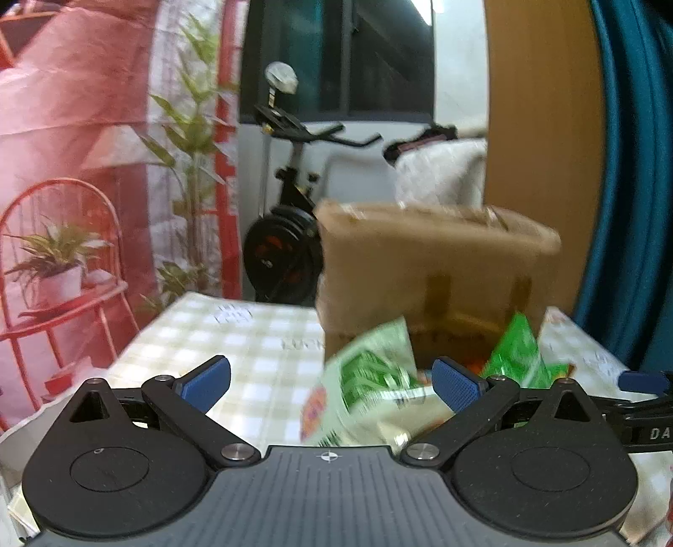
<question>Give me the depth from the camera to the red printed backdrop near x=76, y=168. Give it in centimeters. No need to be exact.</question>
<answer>Roughly 57 cm.</answer>
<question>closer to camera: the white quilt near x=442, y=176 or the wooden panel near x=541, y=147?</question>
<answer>That would be the wooden panel.</answer>
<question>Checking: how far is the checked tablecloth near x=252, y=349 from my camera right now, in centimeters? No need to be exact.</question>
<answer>It's about 47 cm away.</answer>
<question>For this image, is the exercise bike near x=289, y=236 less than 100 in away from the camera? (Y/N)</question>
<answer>Y</answer>
